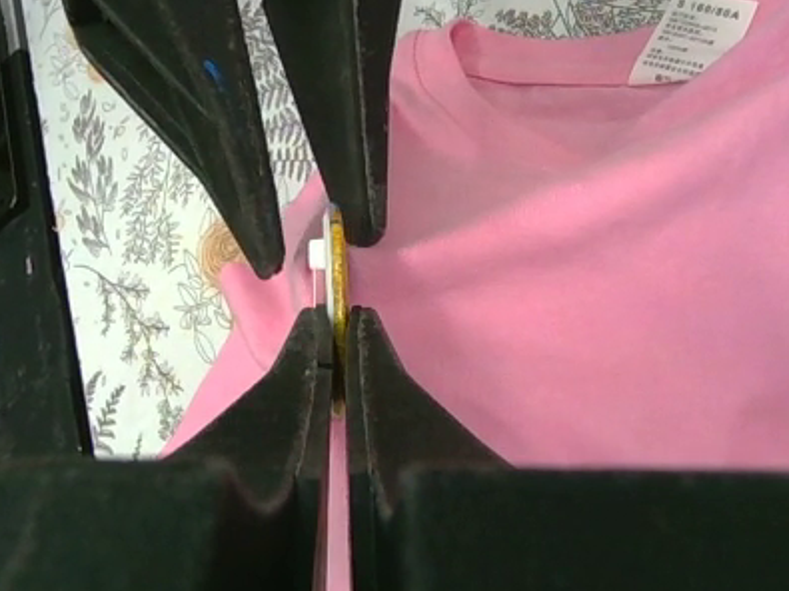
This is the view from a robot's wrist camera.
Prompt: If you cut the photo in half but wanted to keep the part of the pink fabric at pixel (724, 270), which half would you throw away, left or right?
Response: left

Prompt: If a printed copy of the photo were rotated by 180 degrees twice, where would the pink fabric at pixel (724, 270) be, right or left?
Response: right

